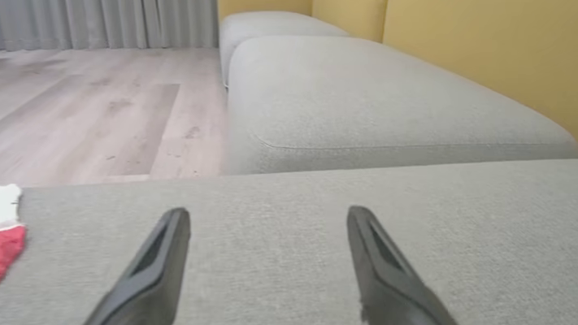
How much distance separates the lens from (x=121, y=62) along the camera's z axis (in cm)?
279.5

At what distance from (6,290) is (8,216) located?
0.093 m

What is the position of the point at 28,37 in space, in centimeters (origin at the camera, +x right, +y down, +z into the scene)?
(-218.7, -105.5, 324.7)

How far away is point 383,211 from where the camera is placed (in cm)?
32.0

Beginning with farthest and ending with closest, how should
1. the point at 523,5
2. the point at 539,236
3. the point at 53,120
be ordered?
1. the point at 53,120
2. the point at 523,5
3. the point at 539,236

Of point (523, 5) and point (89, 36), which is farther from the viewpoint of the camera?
point (89, 36)

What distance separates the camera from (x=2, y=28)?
125.07 inches

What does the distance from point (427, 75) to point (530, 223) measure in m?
0.634

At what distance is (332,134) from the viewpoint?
598 mm

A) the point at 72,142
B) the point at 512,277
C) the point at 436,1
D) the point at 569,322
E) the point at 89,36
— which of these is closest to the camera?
the point at 569,322

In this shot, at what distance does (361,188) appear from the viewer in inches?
14.46

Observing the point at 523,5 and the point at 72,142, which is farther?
the point at 72,142

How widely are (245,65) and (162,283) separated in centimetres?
105.8

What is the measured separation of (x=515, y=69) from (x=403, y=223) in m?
0.762

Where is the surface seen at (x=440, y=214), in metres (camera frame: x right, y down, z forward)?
(0.118, 0.041, 0.315)

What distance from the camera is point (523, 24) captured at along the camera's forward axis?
34.69 inches

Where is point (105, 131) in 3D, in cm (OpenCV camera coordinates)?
(-73.4, -12.6, 155.6)

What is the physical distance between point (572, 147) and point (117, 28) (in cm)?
349.8

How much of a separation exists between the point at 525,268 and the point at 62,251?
1.007 feet

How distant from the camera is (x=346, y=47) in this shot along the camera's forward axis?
1.221 meters

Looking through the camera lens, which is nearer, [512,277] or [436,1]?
[512,277]

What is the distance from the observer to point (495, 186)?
14.70 inches

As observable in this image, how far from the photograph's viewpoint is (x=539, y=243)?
279 mm
